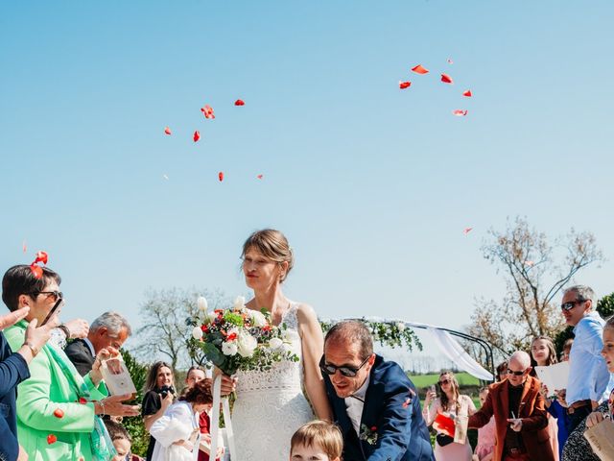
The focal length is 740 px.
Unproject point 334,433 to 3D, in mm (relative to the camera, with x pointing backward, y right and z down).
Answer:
(-4215, 155, 1149)

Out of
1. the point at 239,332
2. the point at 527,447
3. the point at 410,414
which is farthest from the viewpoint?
the point at 527,447

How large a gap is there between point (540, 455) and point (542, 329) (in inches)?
909

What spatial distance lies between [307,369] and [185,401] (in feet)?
8.98

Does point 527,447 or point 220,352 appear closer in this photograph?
point 220,352

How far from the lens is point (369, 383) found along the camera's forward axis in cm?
421

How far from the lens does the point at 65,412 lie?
4754 mm

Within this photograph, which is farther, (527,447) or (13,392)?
(527,447)

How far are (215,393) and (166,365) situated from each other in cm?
439

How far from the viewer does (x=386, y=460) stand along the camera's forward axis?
3.77 metres

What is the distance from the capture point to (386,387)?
4.14 metres

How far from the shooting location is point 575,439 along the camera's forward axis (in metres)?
5.17

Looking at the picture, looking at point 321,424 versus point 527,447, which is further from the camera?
point 527,447

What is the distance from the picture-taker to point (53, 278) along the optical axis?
491cm

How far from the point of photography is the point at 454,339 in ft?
68.2

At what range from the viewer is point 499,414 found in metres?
9.61

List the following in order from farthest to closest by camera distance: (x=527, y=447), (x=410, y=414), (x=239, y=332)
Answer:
(x=527, y=447) → (x=239, y=332) → (x=410, y=414)

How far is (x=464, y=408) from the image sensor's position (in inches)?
462

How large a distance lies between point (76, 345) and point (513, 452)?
564 centimetres

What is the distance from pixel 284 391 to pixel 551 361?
5.97 metres

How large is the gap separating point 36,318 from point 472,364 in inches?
679

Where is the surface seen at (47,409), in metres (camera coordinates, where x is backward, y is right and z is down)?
(-4.68, -1.63, 1.13)

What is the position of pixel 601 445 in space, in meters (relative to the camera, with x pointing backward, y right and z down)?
(-4.58, 1.81, 1.32)
